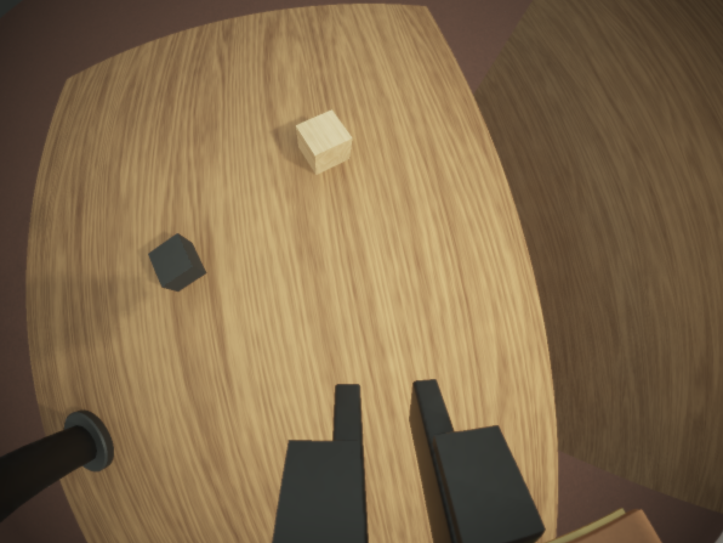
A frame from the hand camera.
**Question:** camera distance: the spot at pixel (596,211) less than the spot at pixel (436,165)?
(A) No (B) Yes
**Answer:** A

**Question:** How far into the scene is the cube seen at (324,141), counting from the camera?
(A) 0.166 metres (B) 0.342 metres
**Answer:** B

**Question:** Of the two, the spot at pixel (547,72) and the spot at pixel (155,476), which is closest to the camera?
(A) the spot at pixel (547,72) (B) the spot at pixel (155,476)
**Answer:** B

